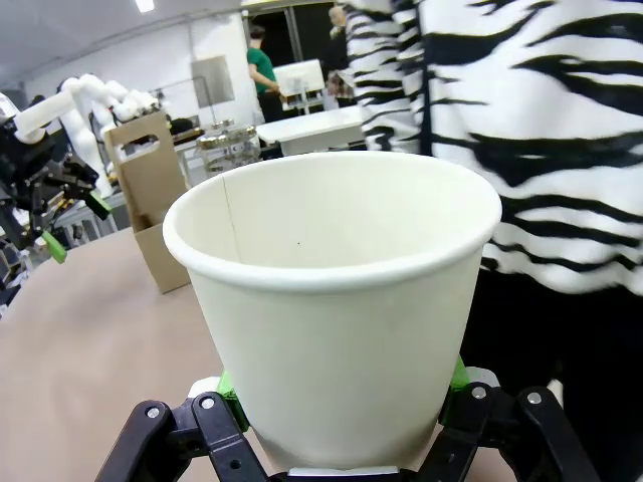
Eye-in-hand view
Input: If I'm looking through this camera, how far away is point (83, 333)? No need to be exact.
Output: Roughly 40 cm
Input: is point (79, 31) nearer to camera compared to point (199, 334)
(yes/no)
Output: No
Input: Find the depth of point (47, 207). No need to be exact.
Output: Roughly 33 cm
